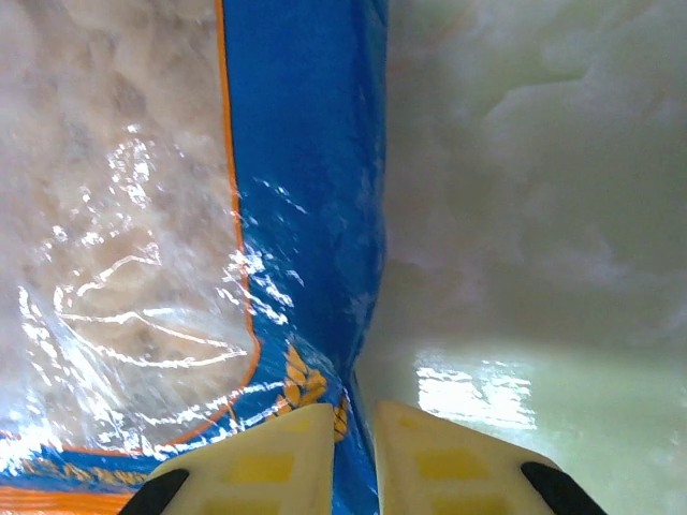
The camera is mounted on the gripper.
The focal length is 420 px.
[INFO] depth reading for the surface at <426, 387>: 5.3 inches
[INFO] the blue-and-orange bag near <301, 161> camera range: 4.7 inches
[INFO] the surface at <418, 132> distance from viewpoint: 4.9 inches
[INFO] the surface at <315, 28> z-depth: 4.5 inches
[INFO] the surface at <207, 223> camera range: 5.4 inches
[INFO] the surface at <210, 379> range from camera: 5.6 inches
